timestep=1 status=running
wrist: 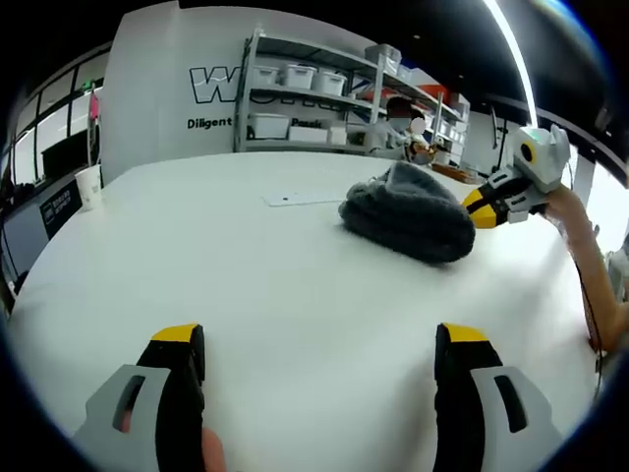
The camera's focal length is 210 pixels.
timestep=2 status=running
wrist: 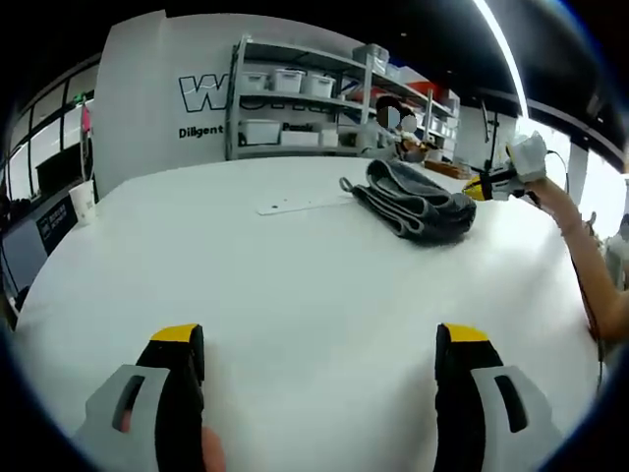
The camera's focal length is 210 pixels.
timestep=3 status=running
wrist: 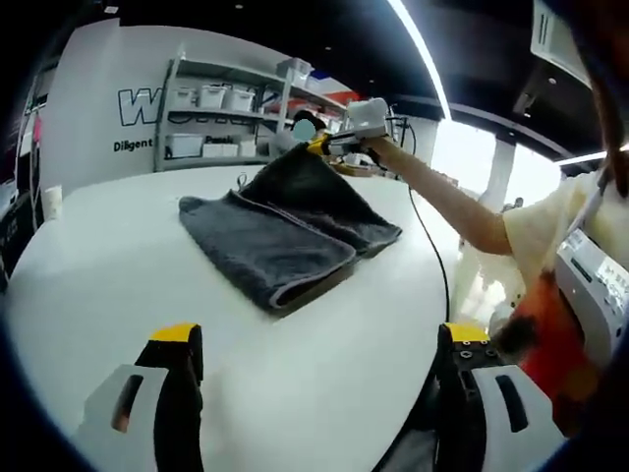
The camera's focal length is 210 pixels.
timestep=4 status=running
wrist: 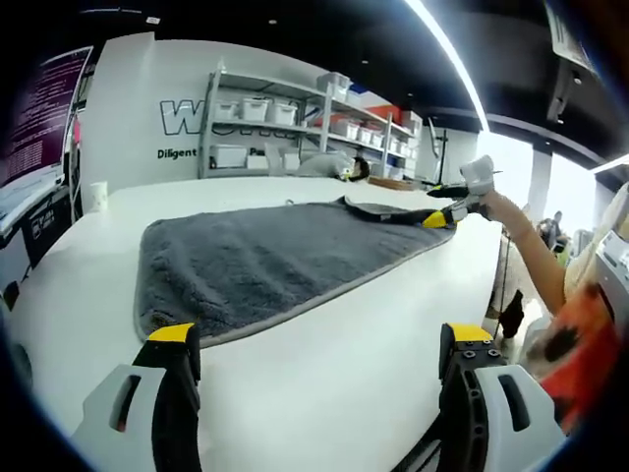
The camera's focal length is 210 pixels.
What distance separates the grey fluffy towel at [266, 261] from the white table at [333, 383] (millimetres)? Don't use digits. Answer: one hundred sixty-eight millimetres
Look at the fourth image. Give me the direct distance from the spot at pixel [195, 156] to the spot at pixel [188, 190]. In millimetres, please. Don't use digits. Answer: two thousand thirty-five millimetres
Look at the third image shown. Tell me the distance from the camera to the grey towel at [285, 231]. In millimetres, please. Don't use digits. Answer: three hundred forty-one millimetres
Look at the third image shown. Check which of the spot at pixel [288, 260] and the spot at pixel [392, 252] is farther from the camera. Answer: the spot at pixel [392, 252]
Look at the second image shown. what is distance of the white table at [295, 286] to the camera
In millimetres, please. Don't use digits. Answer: one hundred eighty-one millimetres
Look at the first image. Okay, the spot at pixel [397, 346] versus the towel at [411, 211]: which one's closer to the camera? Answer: the spot at pixel [397, 346]
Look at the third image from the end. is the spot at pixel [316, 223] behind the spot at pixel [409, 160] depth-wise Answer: no
